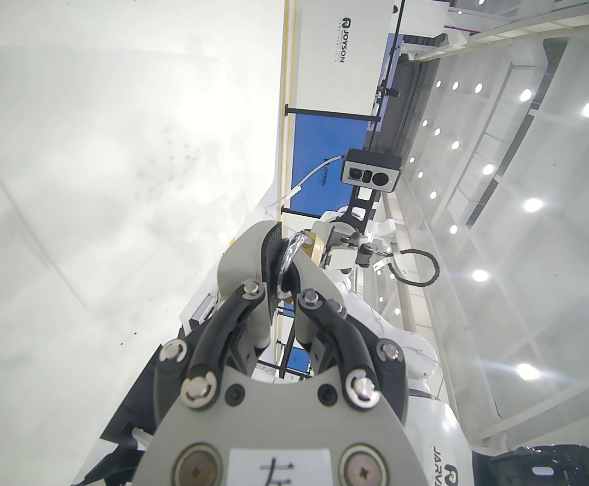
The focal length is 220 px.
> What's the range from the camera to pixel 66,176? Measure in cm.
Its depth is about 15.5 cm.
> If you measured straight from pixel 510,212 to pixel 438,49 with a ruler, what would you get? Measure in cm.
The distance is about 546.7 cm.
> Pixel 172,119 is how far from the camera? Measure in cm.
Maybe 24.4 cm.
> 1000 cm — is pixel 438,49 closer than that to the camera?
yes
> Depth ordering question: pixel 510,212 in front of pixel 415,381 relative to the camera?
no
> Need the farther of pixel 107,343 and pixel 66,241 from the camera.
It would be pixel 107,343.
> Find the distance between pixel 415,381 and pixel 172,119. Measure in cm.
About 69.9 cm.
